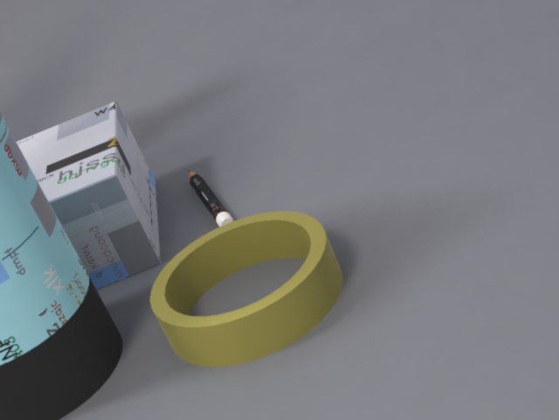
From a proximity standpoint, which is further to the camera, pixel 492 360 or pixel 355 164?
pixel 355 164

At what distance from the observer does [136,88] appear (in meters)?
0.892

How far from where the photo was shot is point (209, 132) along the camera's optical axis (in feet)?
2.518

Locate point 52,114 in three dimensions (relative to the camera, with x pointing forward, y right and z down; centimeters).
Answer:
(91.4, -18.0, -7.6)

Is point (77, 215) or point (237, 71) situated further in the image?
point (237, 71)

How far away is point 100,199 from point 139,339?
3.26 inches

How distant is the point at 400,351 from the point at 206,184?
232 mm

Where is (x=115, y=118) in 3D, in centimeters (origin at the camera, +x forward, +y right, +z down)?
(68.0, -9.7, -5.4)

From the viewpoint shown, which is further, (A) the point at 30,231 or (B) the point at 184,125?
(B) the point at 184,125

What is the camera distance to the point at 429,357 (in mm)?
481

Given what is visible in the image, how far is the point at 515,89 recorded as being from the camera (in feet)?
2.157

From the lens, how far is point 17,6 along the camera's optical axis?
1253 mm

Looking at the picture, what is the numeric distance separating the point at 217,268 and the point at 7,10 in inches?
29.77

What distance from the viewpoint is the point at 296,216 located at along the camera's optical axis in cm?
57.5

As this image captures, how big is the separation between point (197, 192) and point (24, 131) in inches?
10.75

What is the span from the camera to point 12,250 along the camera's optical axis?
1.680ft

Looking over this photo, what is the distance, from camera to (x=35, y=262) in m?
0.522
